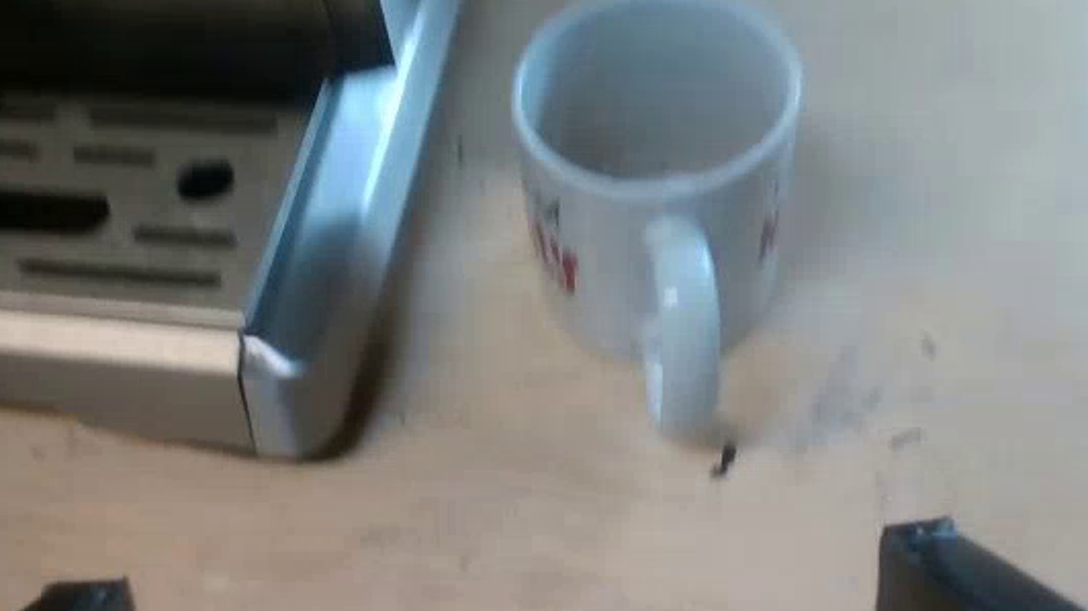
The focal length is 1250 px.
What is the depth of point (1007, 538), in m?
0.368
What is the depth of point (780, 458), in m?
0.389
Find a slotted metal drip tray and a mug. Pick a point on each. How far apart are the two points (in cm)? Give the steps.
Slotted metal drip tray: at (119, 217), depth ~ 39.7 cm
Mug: at (663, 156), depth ~ 42.3 cm
Difference in the image plane ~ 17.8 cm
Depth difference = 42.3 - 39.7 = 2.6 cm
Distance = sqrt(difference in the image plane**2 + depth difference**2) = sqrt(17.8**2 + 2.6**2) = 18.0 cm
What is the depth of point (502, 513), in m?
0.389
